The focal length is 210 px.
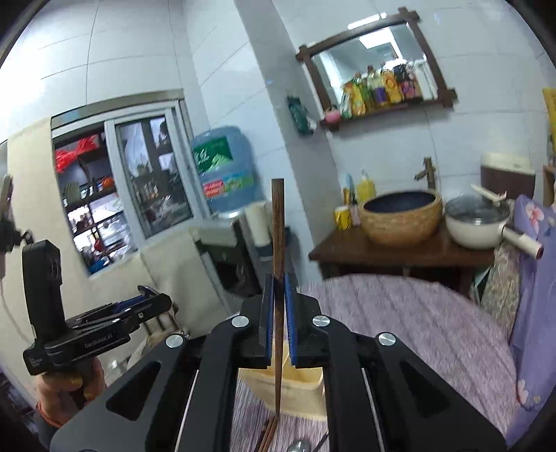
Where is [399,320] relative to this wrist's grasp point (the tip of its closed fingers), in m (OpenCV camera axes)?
(0.287, 0.188, 0.281)

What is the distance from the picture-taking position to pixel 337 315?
1.666ft

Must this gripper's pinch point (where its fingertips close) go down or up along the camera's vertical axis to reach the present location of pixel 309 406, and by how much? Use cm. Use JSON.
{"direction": "down", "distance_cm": 24.3}

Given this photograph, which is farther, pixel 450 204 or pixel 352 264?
pixel 352 264

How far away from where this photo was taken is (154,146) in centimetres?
98.4

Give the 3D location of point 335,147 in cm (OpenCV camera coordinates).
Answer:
(32.8, -44.1, 113.4)

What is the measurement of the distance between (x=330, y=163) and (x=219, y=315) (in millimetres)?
1079

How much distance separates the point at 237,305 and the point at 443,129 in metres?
1.404

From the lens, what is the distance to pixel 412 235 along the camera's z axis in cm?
65.8

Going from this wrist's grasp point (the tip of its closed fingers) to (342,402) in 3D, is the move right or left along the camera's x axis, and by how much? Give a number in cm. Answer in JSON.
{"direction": "right", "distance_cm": 1.7}

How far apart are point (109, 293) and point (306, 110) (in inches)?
50.24

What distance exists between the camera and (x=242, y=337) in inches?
2.91

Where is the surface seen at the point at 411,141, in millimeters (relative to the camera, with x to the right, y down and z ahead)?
(659, -413, 846)

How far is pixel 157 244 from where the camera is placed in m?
0.927

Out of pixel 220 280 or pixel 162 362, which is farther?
pixel 220 280

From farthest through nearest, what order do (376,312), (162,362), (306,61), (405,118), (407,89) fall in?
(306,61), (405,118), (407,89), (376,312), (162,362)

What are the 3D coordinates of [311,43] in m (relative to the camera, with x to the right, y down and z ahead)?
(0.200, -1.062, 0.907)

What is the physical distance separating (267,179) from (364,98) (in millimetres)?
637

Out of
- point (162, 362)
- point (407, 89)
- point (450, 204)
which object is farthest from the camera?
point (407, 89)

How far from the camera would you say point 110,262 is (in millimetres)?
789

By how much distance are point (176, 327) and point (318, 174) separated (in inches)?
39.03

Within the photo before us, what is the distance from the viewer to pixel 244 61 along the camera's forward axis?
80.7 centimetres

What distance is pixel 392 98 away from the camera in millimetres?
758

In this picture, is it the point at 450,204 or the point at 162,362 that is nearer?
the point at 162,362

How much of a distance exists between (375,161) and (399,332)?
0.895 m

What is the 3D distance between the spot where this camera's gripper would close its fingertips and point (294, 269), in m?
1.041

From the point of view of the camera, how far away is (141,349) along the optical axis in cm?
65.5
